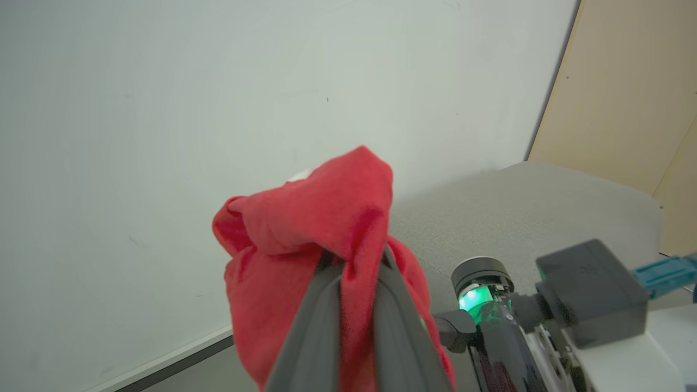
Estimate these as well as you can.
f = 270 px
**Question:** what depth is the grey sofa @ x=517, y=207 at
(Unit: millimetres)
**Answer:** 731 millimetres

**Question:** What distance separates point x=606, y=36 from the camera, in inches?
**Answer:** 37.8 inches

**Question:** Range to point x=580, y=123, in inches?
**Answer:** 42.5 inches

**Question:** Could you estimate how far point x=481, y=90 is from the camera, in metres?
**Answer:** 0.992 metres

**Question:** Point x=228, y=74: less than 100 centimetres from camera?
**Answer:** yep

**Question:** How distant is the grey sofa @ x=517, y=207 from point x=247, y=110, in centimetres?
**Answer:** 72.3 centimetres

